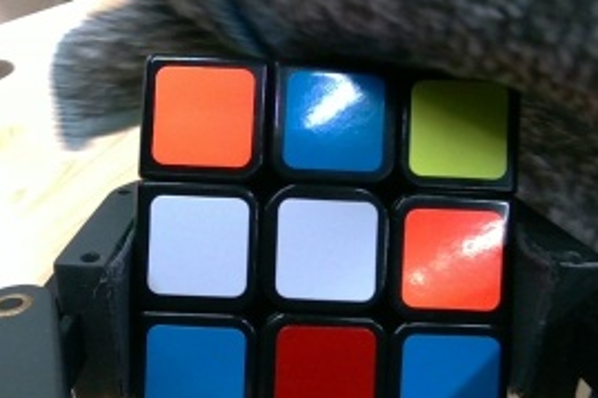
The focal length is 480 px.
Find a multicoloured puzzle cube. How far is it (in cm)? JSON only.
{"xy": [319, 312], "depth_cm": 8.1}
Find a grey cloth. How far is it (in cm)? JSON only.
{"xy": [581, 21], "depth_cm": 7.4}
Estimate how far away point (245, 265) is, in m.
0.082
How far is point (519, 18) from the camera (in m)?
0.076
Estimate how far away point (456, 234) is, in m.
0.080
